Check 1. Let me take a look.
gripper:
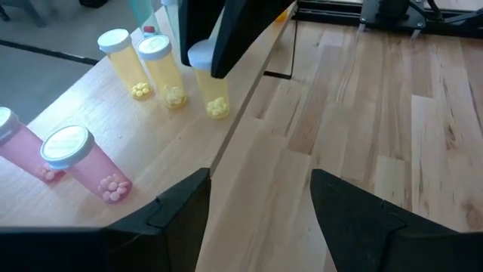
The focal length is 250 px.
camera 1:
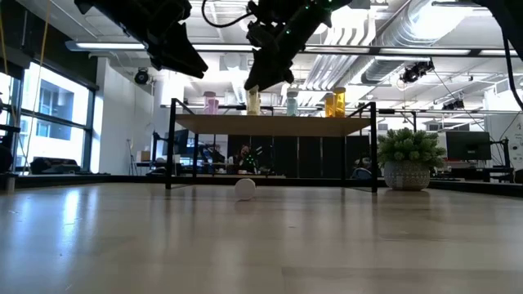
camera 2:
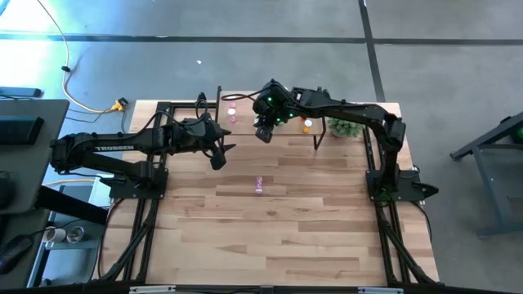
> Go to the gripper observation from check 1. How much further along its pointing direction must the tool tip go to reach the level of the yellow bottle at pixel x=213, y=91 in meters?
0.107 m
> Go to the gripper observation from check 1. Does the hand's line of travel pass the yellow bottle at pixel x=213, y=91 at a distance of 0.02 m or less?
No
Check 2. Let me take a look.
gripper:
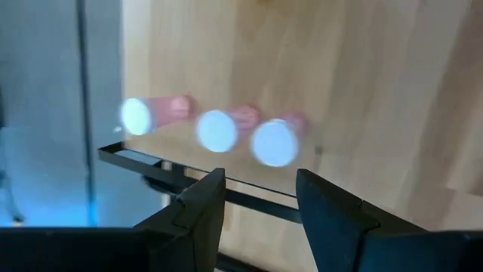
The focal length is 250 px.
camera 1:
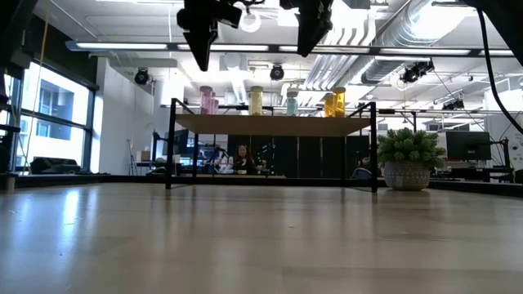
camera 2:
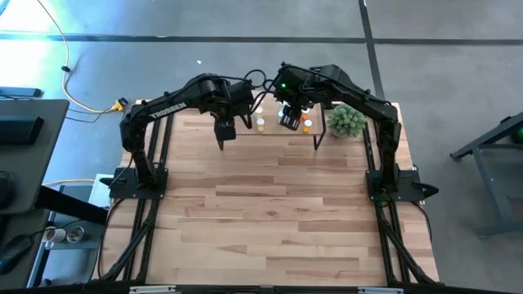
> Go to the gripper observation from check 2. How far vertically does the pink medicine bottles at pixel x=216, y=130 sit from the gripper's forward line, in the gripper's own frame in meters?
0.009 m up
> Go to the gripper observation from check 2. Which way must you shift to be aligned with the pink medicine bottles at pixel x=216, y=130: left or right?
Left
